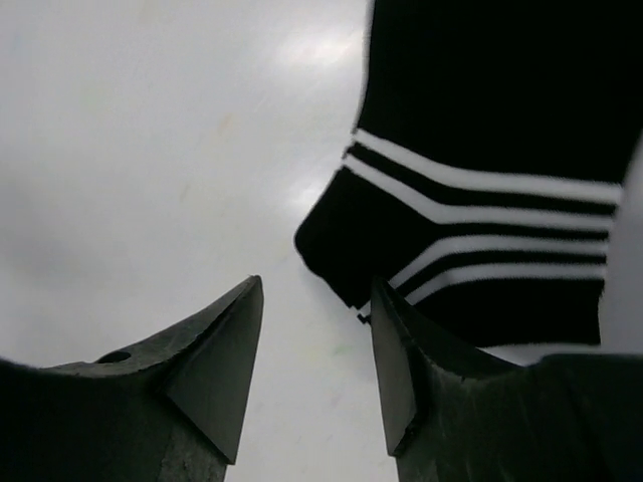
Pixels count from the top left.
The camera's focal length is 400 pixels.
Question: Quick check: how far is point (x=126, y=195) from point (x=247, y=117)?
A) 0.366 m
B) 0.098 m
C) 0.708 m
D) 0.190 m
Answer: B

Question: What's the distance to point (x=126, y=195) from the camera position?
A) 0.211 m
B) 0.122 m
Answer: A

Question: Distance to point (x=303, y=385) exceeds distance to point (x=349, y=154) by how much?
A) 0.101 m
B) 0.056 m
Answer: B

